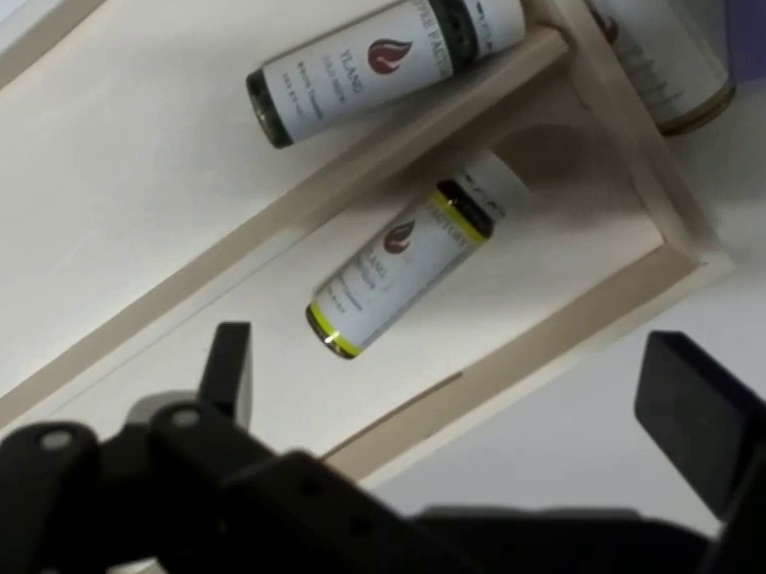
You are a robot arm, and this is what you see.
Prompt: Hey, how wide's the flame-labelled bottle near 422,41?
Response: ~2.3cm

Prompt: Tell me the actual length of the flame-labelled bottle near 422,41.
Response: ~7.7cm

